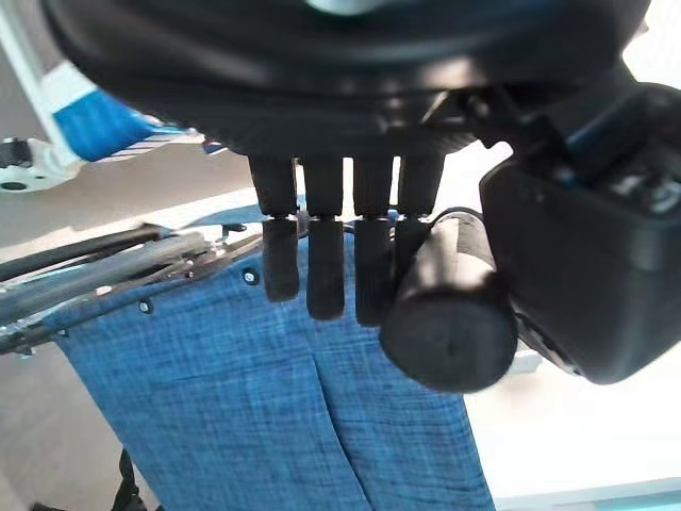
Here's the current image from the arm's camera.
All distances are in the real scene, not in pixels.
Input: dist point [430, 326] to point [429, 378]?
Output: Close to 24 mm.
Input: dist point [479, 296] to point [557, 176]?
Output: Close to 34 mm.
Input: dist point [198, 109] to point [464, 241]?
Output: Close to 87 mm.
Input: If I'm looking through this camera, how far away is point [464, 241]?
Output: That's 113 mm.
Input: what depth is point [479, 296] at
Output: Maybe 85 mm.
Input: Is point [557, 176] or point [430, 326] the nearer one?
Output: Point [557, 176] is the nearer one.
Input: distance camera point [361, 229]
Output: Around 134 mm.
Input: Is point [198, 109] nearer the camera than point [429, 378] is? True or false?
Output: True
